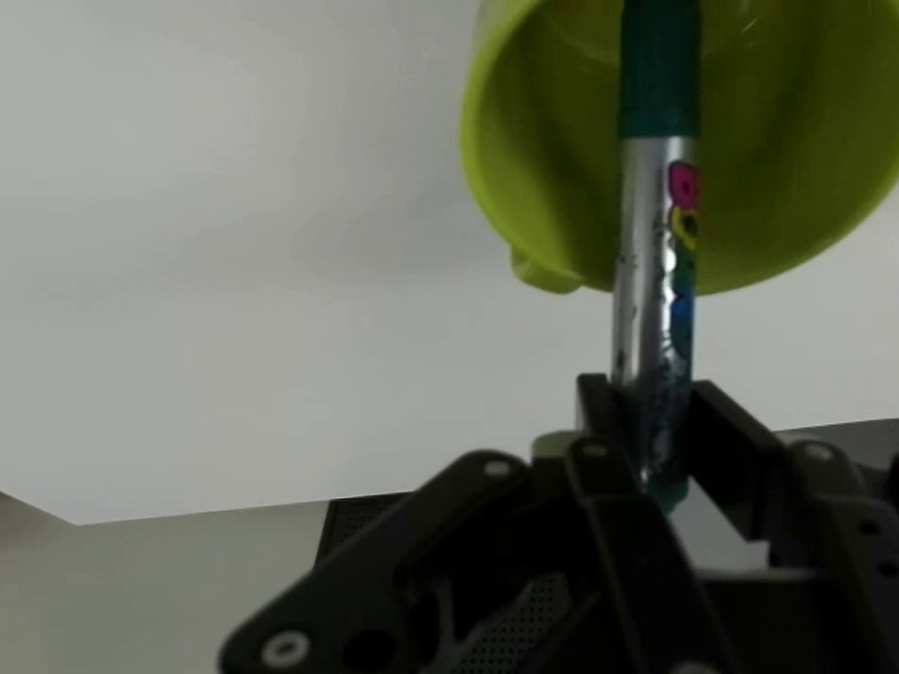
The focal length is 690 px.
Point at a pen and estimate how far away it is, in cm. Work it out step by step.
Location: (653, 253)
Edges: (618, 254), (693, 256)
Span in pixels = √((693 − 618)² + (256 − 254)²) = 75 px
True span ≈ 1.6 cm
Depth = focal length × true span / span in pixels = 690 × 1.6 / 75 = 14.7 cm
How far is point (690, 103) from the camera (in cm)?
14.7
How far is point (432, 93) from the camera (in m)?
0.24
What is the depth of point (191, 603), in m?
0.85
